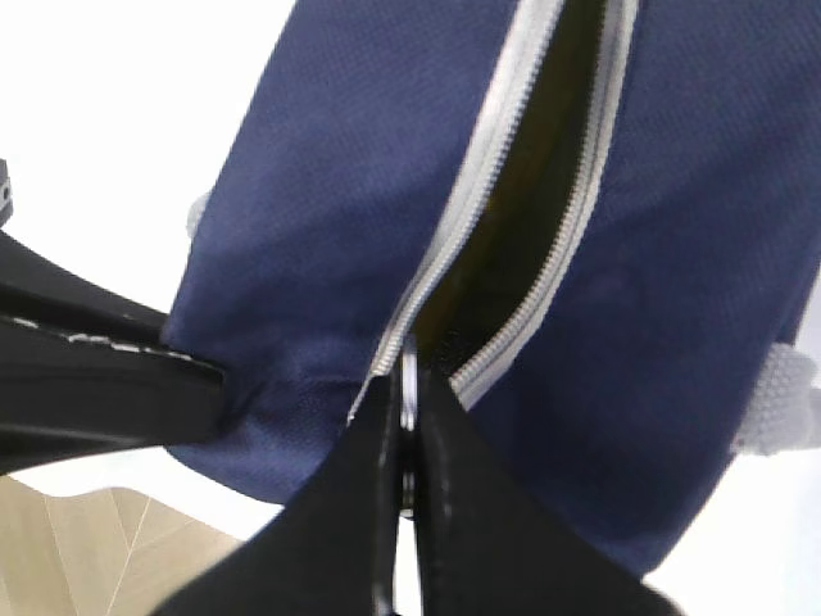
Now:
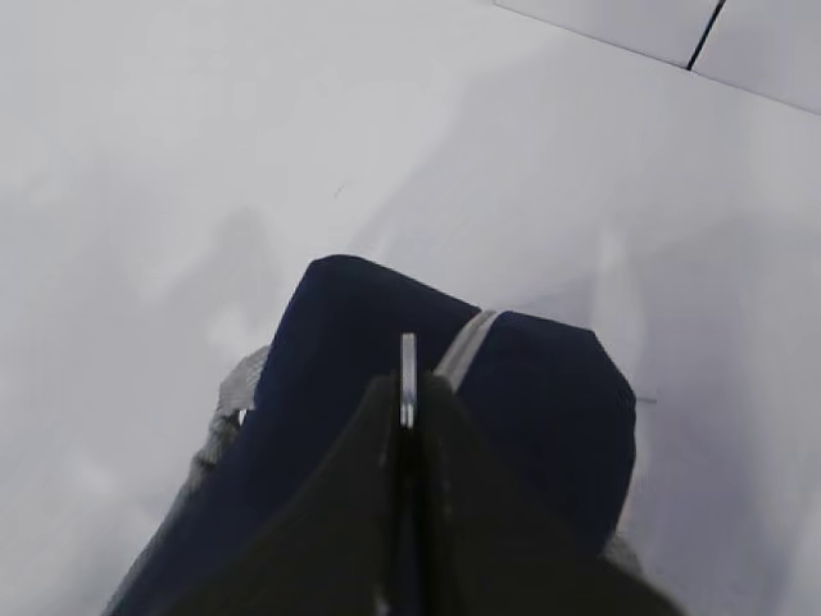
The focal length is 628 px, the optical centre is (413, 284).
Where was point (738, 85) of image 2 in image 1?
out of view
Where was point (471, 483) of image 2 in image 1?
on the gripper
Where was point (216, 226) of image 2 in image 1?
out of view
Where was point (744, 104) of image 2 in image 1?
out of view
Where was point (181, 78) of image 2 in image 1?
out of view
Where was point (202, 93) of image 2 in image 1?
out of view
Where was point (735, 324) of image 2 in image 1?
out of view
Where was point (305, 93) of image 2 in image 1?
out of view
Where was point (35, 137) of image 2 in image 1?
out of view
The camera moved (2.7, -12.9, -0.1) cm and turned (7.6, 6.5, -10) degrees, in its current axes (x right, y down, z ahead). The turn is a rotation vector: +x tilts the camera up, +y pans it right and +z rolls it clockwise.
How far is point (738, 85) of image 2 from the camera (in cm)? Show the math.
In image 1: out of view, so can't triangulate
Depth ~ 43.2 cm
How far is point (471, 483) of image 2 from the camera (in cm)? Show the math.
In image 1: it moves with the camera, so can't triangulate
Depth ~ 8.1 cm
